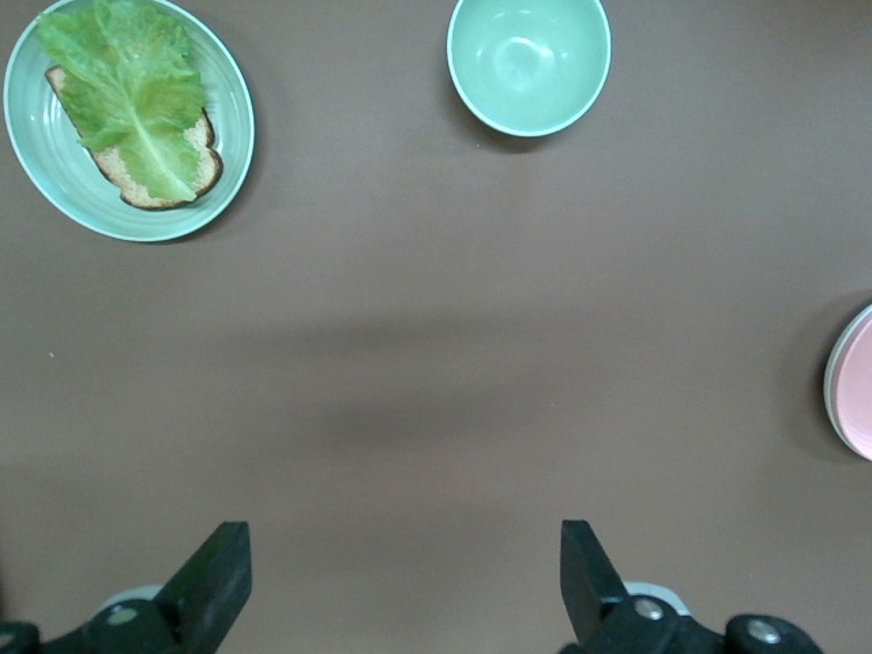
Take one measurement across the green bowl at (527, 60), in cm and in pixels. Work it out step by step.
Actual span ~ 13.2 cm
Opposite edges: (450, 68), (608, 68)
Span in the image = 608 - 450 = 158 px
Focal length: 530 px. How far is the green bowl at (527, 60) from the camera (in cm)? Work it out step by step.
Distance from the camera = focal length * actual span / span in the image = 530 * 13.2 / 158 = 44.3 cm
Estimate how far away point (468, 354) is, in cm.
52.4
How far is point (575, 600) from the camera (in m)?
0.131
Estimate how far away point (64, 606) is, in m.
0.550
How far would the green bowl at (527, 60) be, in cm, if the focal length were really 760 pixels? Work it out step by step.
Distance from the camera = focal length * actual span / span in the image = 760 * 13.2 / 158 = 63.5 cm
